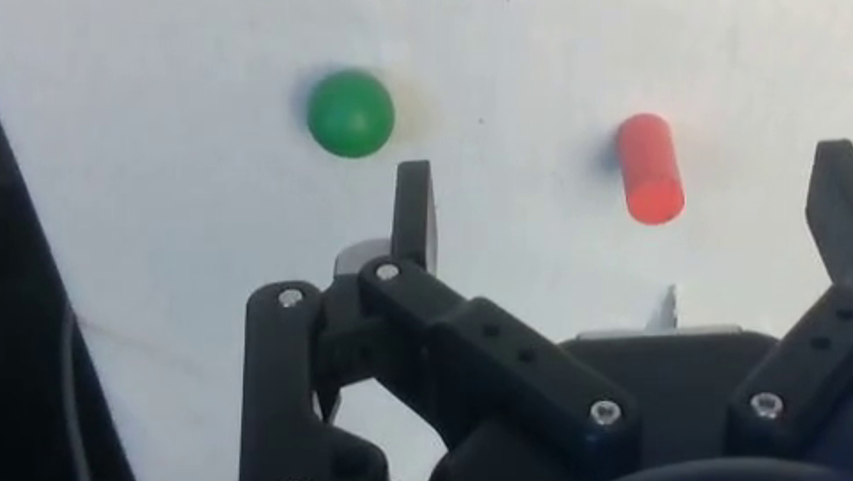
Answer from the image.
> Which side of the photo is the cylinder located at (648,169) on, right or left?
right
> Suppose a robot drags the cylinder located at (648,169) a little to the left. Relative to the image, is that away from the centre or toward the centre?
toward the centre
